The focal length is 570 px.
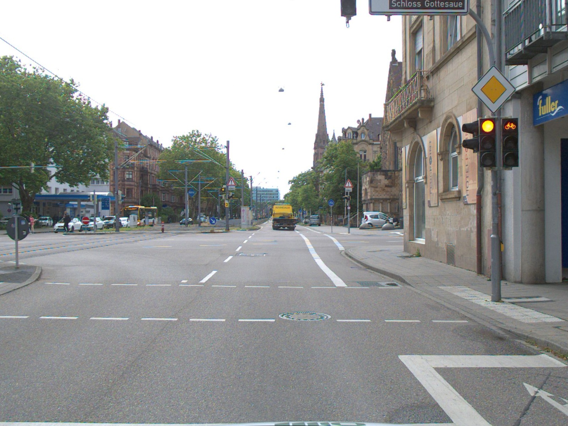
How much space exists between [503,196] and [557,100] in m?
2.48

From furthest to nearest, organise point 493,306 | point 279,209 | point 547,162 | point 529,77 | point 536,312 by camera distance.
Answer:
point 279,209, point 547,162, point 529,77, point 493,306, point 536,312

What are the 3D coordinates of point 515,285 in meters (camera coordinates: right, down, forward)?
(4.80, 1.44, 11.87)

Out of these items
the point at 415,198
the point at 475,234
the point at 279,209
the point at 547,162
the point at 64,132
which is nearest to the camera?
the point at 547,162

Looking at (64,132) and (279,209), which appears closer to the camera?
(279,209)

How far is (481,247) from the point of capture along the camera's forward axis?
13.5 m

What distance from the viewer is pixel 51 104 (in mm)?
66861

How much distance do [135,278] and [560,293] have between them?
29.5ft

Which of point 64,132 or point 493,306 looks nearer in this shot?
point 493,306

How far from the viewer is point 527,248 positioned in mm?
12142

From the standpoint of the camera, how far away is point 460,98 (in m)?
15.2

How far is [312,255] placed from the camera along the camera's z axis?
886 inches

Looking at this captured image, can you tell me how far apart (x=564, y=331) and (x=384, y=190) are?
216 ft

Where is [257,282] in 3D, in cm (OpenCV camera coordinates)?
(-59, 149, 1297)

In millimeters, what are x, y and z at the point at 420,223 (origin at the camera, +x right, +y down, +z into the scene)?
(5028, 384, 21037)

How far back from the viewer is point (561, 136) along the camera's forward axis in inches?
482

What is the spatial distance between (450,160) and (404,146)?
516 centimetres

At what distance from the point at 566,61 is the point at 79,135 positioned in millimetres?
70694

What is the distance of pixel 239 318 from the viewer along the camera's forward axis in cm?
816

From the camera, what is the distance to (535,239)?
12.1 m

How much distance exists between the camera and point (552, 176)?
40.2 feet

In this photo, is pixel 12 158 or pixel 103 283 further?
pixel 12 158

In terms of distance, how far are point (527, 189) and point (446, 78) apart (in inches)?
208
